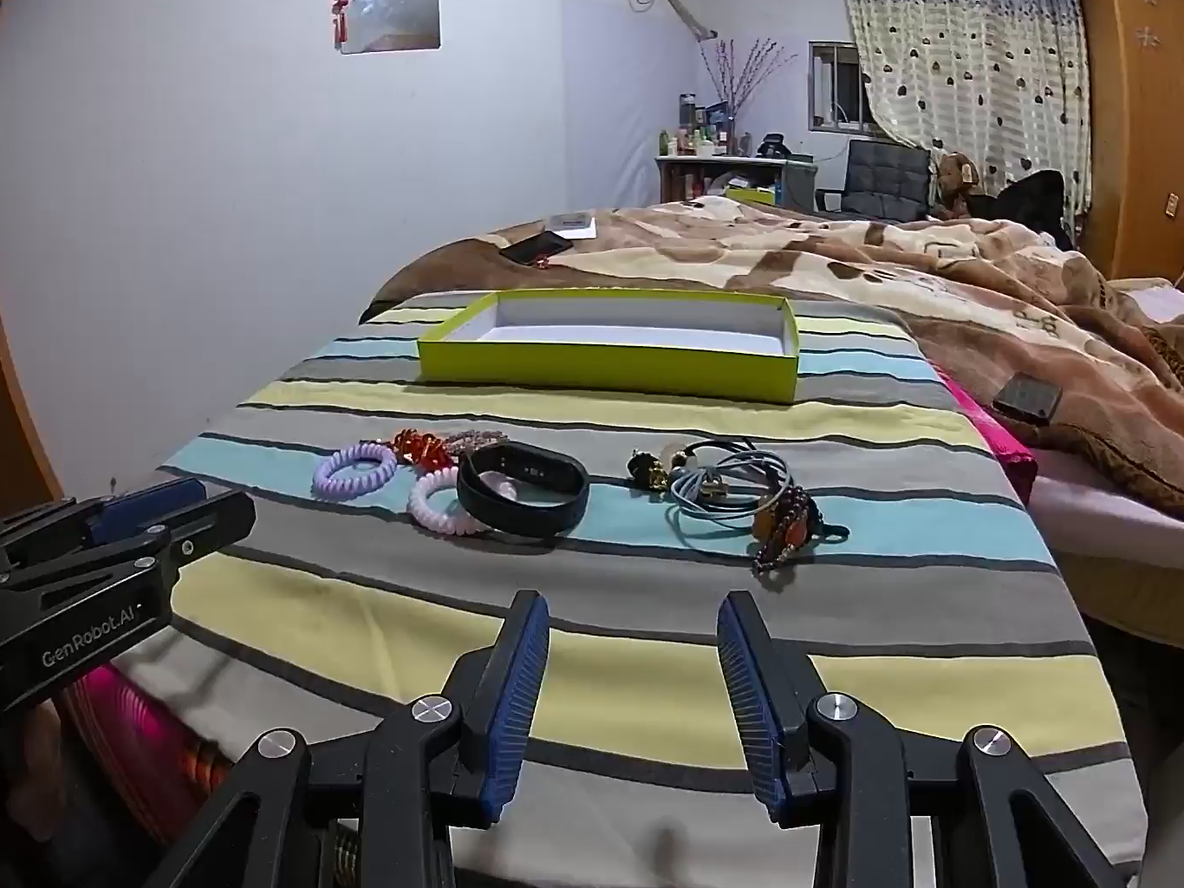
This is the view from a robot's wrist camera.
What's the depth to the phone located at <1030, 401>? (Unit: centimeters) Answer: The distance from the camera to the phone located at <1030, 401> is 50.9 centimeters.
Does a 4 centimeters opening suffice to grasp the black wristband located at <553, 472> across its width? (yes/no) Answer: no
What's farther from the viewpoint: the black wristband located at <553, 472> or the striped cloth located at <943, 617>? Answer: Of the black wristband located at <553, 472> and the striped cloth located at <943, 617>, the more remote from the camera is the black wristband.
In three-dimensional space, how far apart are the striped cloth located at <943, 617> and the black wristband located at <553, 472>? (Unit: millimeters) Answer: distance from the striped cloth located at <943, 617> to the black wristband located at <553, 472> is roughly 190 millimeters
